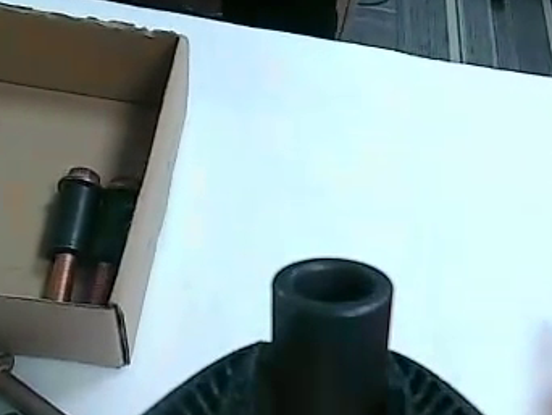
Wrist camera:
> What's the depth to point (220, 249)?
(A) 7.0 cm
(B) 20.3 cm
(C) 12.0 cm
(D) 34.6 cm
D
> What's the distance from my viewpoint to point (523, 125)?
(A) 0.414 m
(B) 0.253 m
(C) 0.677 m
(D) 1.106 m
A
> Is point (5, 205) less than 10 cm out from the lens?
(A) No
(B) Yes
A
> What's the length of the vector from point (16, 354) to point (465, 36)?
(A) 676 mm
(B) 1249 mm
B
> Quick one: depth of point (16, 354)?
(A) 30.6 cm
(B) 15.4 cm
A
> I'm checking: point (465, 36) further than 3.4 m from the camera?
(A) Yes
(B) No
B
